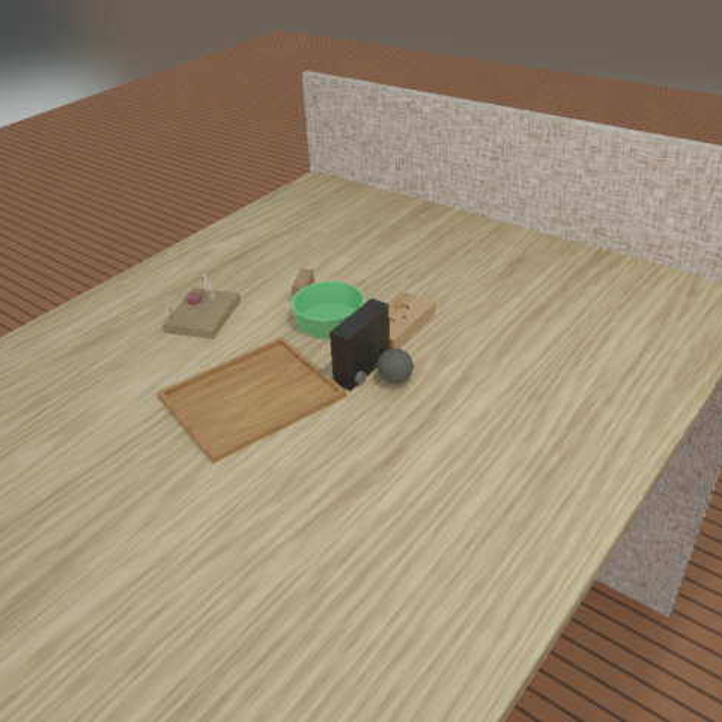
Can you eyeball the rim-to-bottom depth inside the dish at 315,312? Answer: roughly 4 centimetres
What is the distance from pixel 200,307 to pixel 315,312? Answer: roughly 21 centimetres
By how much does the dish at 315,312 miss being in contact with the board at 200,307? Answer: roughly 12 centimetres
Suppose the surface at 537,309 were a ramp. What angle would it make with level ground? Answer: roughly 0°
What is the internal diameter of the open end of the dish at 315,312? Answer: roughly 12 centimetres
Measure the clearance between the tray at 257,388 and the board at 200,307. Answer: roughly 9 centimetres
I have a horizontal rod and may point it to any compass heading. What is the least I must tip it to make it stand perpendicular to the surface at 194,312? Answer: roughly 89°
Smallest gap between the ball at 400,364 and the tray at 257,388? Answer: roughly 6 centimetres
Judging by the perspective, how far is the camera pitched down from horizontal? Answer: roughly 37°
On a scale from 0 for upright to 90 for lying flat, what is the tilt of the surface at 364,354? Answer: roughly 1°
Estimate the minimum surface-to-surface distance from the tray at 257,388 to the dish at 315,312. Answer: roughly 4 centimetres
